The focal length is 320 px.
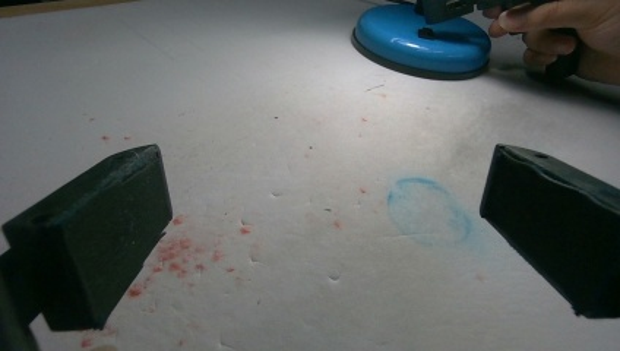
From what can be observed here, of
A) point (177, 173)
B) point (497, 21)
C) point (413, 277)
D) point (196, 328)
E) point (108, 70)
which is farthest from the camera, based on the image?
point (497, 21)

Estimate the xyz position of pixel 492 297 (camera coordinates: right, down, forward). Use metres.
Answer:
(0.081, 0.054, 0.141)

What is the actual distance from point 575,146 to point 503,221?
22.2 cm

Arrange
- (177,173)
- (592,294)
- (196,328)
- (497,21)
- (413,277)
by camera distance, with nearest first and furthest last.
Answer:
1. (592,294)
2. (196,328)
3. (413,277)
4. (177,173)
5. (497,21)

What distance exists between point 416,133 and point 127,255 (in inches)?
7.97

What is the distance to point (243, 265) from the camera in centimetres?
14.0

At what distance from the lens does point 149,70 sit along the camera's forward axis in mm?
254

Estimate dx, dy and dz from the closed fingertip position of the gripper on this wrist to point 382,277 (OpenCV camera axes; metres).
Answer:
(0.028, 0.050, 0.035)

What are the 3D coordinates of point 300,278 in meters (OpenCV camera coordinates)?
(-0.004, 0.045, 0.139)

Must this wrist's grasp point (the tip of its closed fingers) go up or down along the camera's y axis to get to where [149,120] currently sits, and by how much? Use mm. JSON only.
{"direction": "up", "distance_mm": 32}

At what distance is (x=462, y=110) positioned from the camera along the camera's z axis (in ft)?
0.85

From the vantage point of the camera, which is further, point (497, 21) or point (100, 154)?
point (497, 21)

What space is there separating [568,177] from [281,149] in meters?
0.15

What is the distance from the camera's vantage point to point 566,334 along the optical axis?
0.434 feet

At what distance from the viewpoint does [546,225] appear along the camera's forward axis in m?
0.07

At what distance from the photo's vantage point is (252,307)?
12.7 cm

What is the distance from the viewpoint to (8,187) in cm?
15.7

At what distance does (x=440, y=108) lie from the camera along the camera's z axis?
25.6 centimetres

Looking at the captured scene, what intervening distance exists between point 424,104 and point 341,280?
17.7cm

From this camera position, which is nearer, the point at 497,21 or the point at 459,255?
the point at 459,255

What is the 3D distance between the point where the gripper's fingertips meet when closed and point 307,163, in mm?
86

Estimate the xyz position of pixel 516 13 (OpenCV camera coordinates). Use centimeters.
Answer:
(18.0, -14.1, 27.4)

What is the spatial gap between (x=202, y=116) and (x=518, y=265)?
8.06 inches

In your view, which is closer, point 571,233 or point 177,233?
point 571,233

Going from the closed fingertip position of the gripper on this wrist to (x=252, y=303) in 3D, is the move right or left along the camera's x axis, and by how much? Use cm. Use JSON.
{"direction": "left", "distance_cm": 2.8}

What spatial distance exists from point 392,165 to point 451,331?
99 millimetres

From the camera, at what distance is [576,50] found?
284 millimetres
